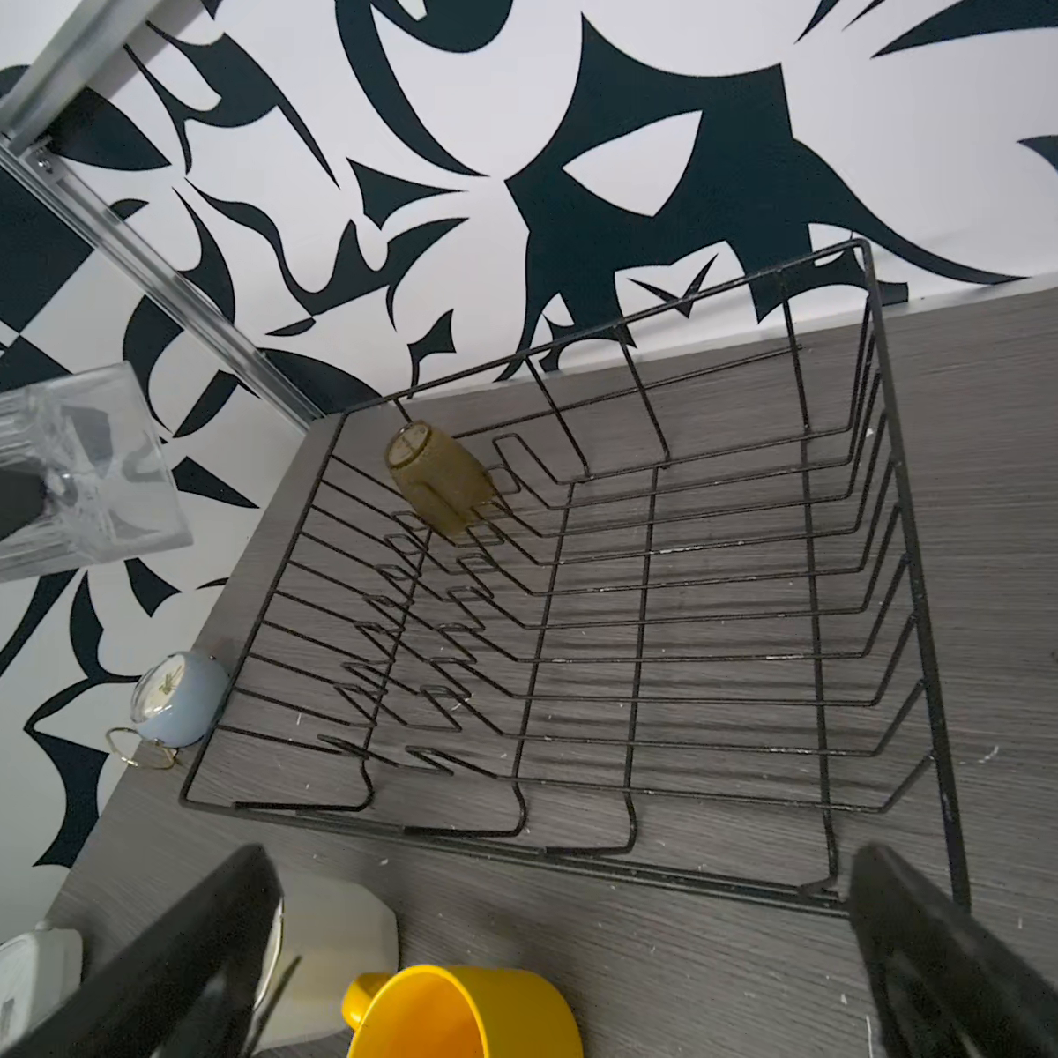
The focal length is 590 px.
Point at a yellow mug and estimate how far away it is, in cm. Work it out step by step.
Position in the image: (435, 1011)
Opposite edges: (341, 1011), (570, 1011)
Size in pixels = 570 - 341 = 229 px
Physical size: about 11.7 cm
Depth = focal length * physical size / size in pixels = 590 * 11.7 / 229 = 30.1 cm
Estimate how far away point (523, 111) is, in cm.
46.5
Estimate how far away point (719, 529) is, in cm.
43.7
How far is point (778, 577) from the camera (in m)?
0.395
